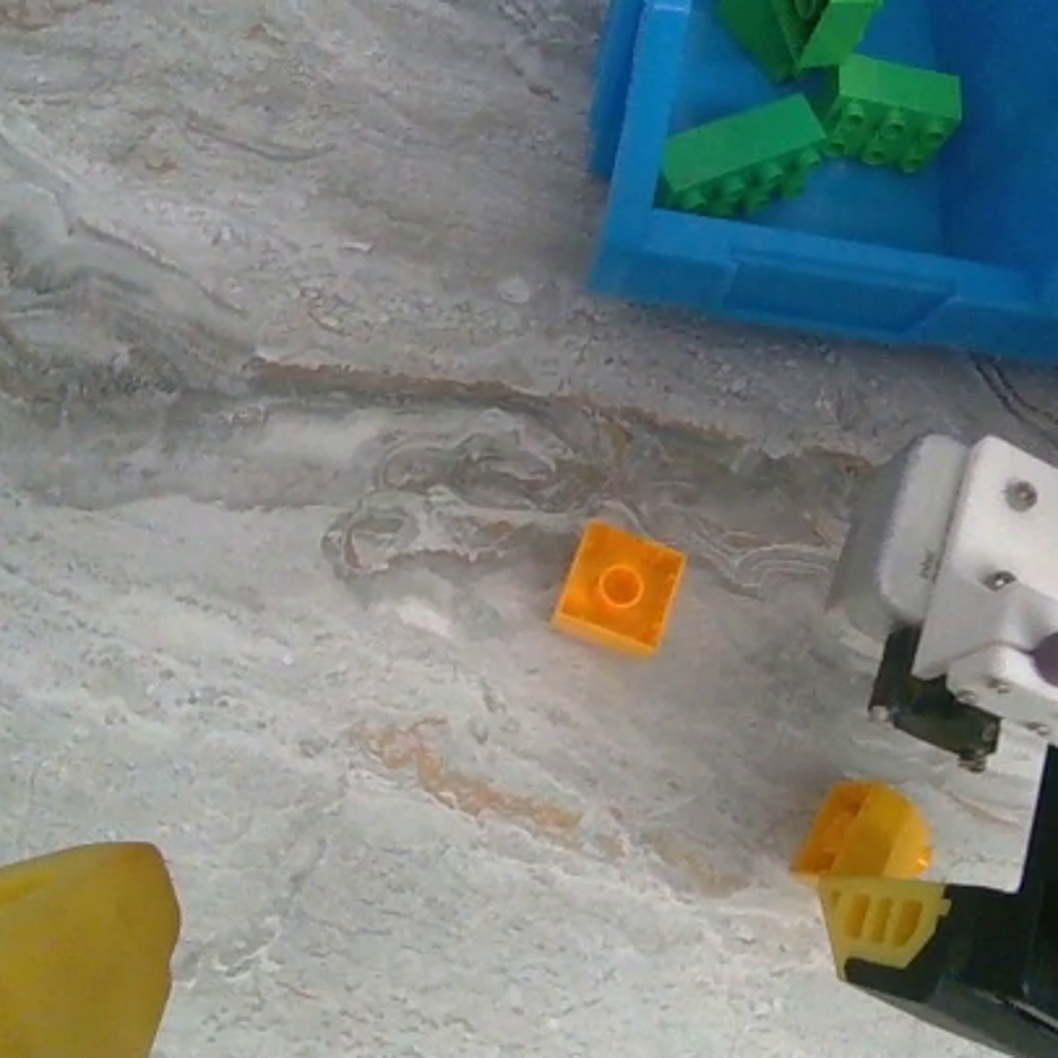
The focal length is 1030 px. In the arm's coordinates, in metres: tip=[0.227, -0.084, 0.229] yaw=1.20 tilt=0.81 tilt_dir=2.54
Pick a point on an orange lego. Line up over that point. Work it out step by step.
Orange lego: pixel (624, 577)
Where the gripper would land: (492, 877)
Error right in the image ≈ 0.034 m
Error up in the image ≈ 0.085 m
Image right, in the arm's axes = (cos(yaw), sin(yaw)) = (cos(1.20), sin(1.20)) = (0.362, 0.932)
Image up, in the arm's axes = (-sin(yaw), cos(yaw)) = (-0.932, 0.362)
Move = error right · image right + error up · image up = 0.034 · (0.362, 0.932) + 0.085 · (-0.932, 0.362) = (-0.067, 0.062) m
Goal = tip + move = (0.227, -0.084) + (-0.067, 0.062) = (0.160, -0.022) m
Distance to move = √((-0.067)² + 0.062²) = 0.091 m
Lined up before moving (within 0.02 m)? 0.091 ≥ 0.02, so no
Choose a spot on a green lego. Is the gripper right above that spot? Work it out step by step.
Green lego: pixel (743, 160)
Where the gripper would land: (492, 877)
Error right in the image ≈ 0.067 m
Error up in the image ≈ 0.225 m
Image right, in the arm's axes = (cos(yaw), sin(yaw)) = (cos(1.20), sin(1.20)) = (0.362, 0.932)
Image up, in the arm's axes = (-sin(yaw), cos(yaw)) = (-0.932, 0.362)
Move = error right · image right + error up · image up = 0.067 · (0.362, 0.932) + 0.225 · (-0.932, 0.362) = (-0.185, 0.144) m
Goal = tip + move = (0.227, -0.084) + (-0.185, 0.144) = (0.042, 0.060) m
Distance to move = √((-0.185)² + 0.144²) = 0.234 m
Lined up (within 0.02 m)? 0.234 ≥ 0.02, so no
